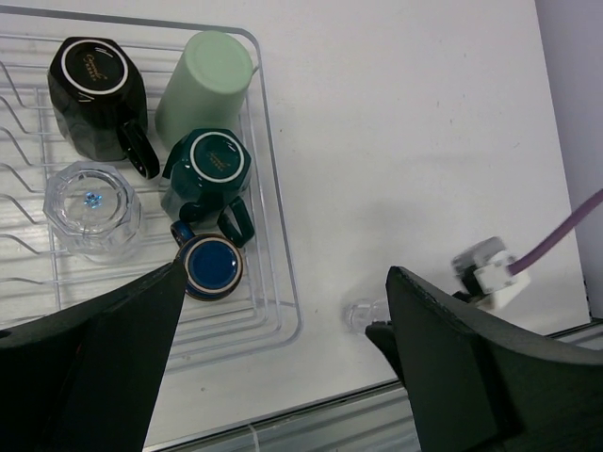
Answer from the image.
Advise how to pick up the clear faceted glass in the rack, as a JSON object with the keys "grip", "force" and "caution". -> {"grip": "pinch the sides evenly", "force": "gentle", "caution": "lift straight up and avoid knocking the nearby mugs"}
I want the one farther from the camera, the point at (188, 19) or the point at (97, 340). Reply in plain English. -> Probably the point at (188, 19).
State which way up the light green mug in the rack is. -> Upside down
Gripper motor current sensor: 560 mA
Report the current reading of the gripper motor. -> 560 mA
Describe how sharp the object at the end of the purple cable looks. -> Blurry
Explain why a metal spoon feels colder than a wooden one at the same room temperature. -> Metal conducts heat away from your hand faster than wood does.
